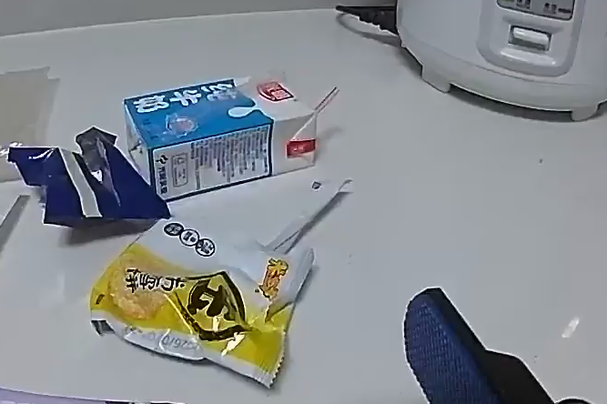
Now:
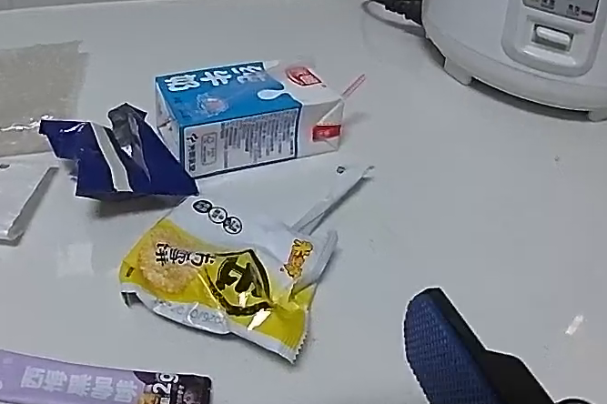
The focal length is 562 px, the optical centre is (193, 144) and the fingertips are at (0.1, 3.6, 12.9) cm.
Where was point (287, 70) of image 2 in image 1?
[258, 86]
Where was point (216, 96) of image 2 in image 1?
[185, 116]
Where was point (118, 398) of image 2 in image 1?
out of view
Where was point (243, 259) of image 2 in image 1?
[215, 282]
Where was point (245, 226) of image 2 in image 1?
[217, 247]
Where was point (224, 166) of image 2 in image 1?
[196, 187]
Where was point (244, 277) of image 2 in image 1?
[216, 301]
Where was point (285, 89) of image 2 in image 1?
[256, 106]
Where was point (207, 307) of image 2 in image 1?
[179, 332]
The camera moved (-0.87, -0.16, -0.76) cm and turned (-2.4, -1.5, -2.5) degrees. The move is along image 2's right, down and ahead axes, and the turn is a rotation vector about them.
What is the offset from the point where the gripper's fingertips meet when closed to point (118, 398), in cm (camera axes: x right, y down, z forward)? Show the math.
In image 1: out of view, so can't triangulate
Depth by eye ≈ 21.2 cm
Right of the camera ≈ -3.1 cm
Down from the camera ≈ 10.4 cm
From the fingertips = (right, down, depth) - fingertips = (-3.1, 10.4, 21.2) - (0.1, 3.6, 12.9) = (-3.2, 6.8, 8.3) cm
If I closed now, would that point be between the fingertips? no
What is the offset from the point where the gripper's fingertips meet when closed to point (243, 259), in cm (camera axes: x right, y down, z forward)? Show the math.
In image 1: (215, 282)
Lens distortion: small
Corrected for the turn = (215, 282) rotated by (2.4, 1.5, 2.5) degrees = (224, 259)
Shift in x = 224 - 243 = -19 px
Pixels from centre = 224 - 193 = 31 px
Depth = (focal length · move right - pixels from centre · move ahead) / shift = (562 · (-0.87) - 31 · (-0.76)) / (-19) = (-488.94 - (-23.56)) / (-19) = -465.38 / (-19) = 24.5 cm
Right of the camera = (x - centre x) · depth / focal length = (243 - 193) · 24.5 / 562 = 2.2 cm
Down from the camera = (y - centre y) · depth / focal length = (259 - 144) · 24.5 / 562 = 5.0 cm
From the fingertips = (right, down, depth) - fingertips = (2.2, 5.0, 24.5) - (0.1, 3.6, 12.9) = (2.1, 1.4, 11.6) cm
If I closed now, would that point be between the fingertips? no
